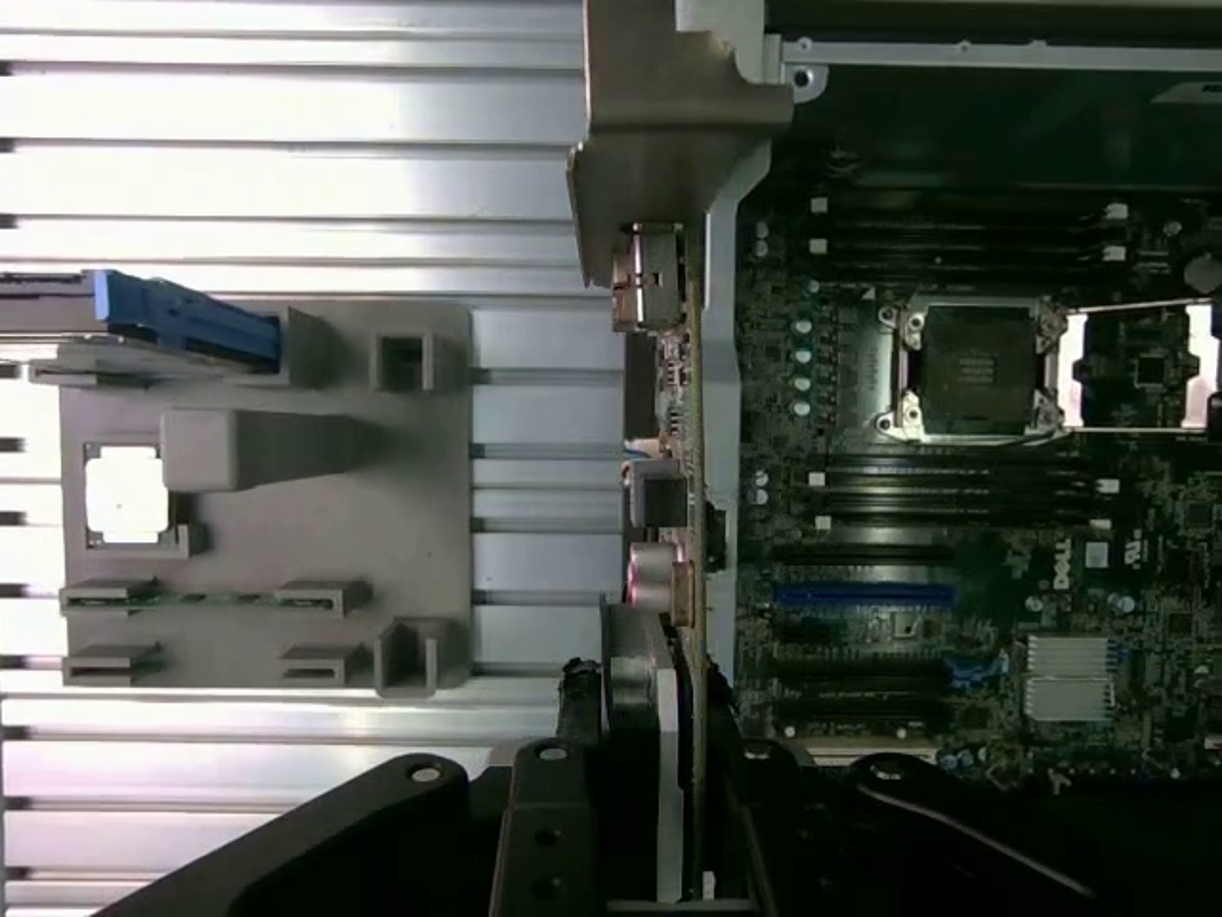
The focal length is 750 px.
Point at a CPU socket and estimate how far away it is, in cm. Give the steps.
Location: (974, 377)
Endpoints: (894, 367), (1056, 372)
Size in pixels = sqrt((1056 - 894)^2 + (372 - 367)^2) = 162 px
Real size ≈ 8.3 cm
Depth = focal length * real size / size in pixels = 750 * 8.3 / 162 = 38.4 cm
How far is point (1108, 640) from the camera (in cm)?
38.7
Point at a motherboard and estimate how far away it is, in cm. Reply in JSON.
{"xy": [982, 535], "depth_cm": 38.7}
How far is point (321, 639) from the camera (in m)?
0.40
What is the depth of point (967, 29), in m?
0.23
